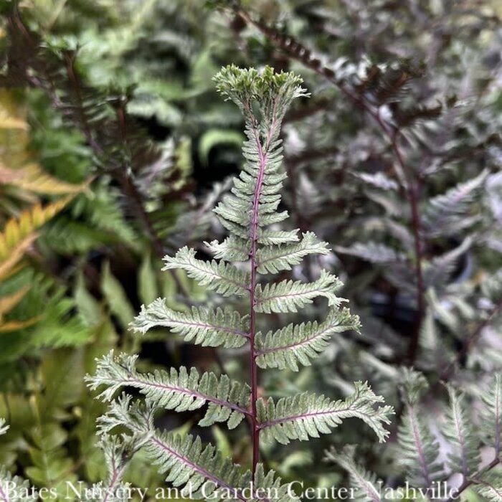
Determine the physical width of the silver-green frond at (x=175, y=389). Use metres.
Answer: 0.022
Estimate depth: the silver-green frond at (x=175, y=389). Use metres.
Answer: 0.383
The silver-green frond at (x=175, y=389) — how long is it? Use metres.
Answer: 0.085
